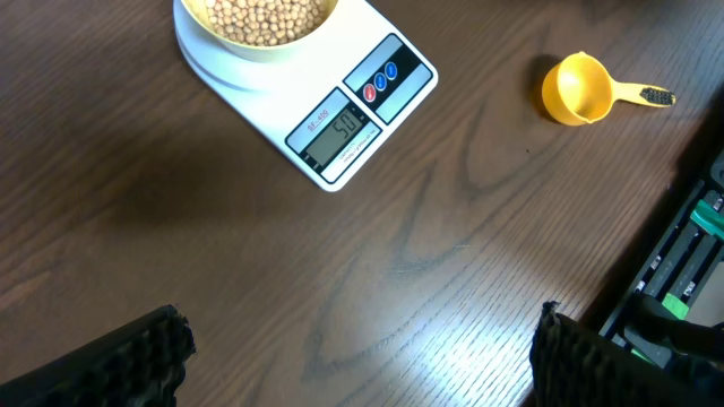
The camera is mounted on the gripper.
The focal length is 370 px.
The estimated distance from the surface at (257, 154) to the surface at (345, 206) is 9.0 centimetres.
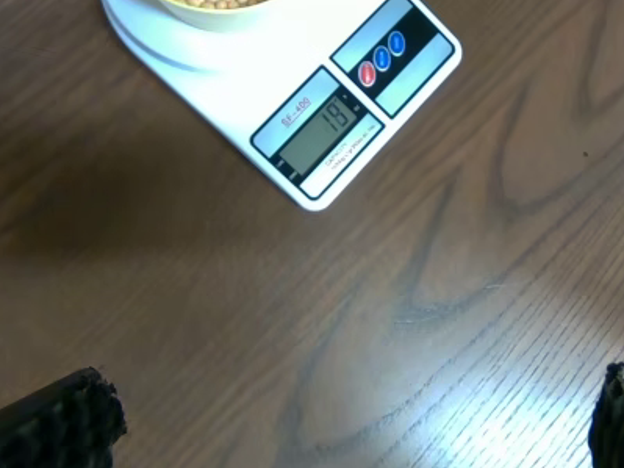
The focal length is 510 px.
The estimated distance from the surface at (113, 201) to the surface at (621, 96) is 35.3 centimetres.
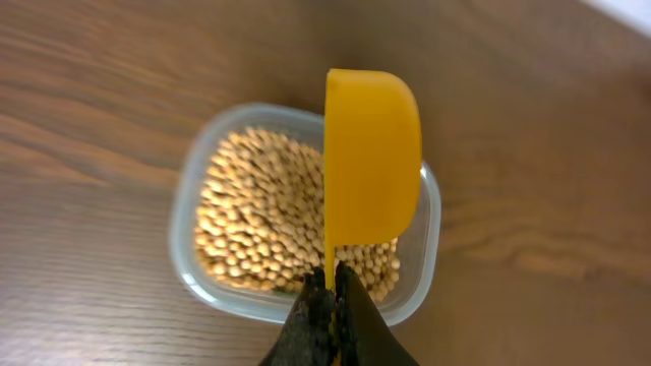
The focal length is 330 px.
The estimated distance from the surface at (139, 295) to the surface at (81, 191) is 8.0 centimetres.
